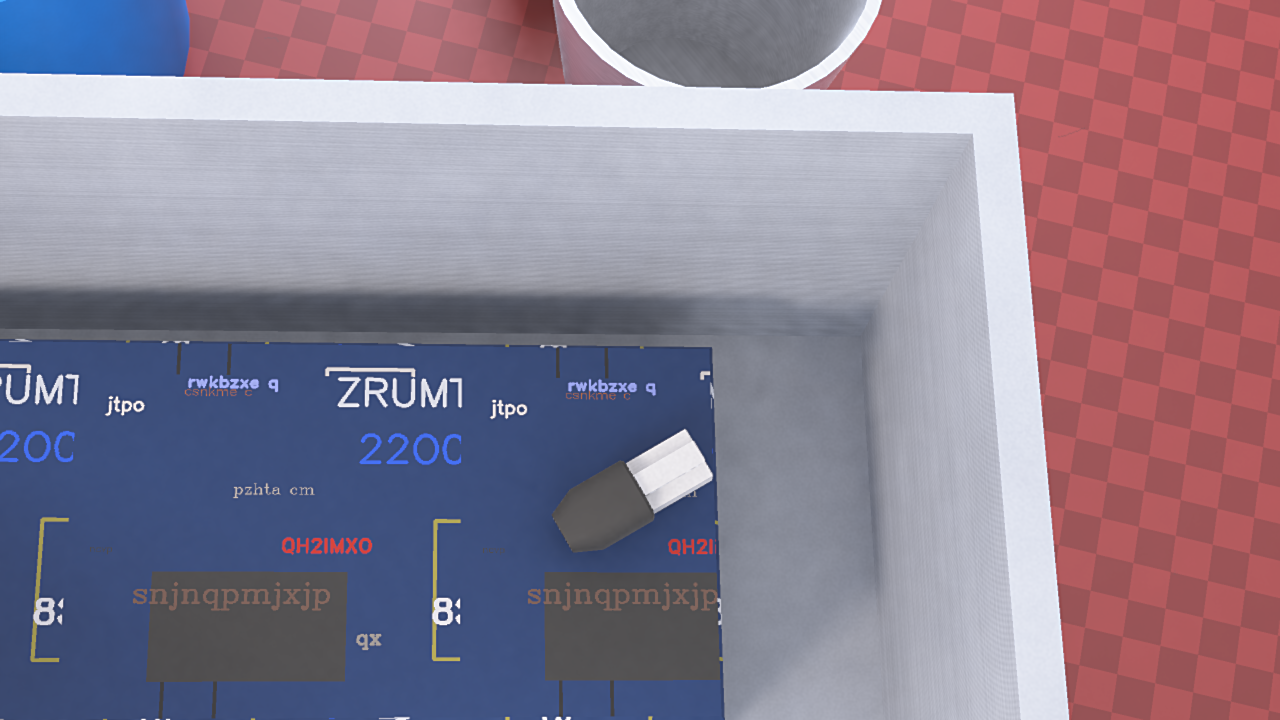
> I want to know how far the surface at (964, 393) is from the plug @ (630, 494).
around 7.5cm
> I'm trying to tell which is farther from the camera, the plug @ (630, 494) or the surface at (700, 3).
the surface at (700, 3)
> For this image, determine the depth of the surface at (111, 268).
around 48.0cm
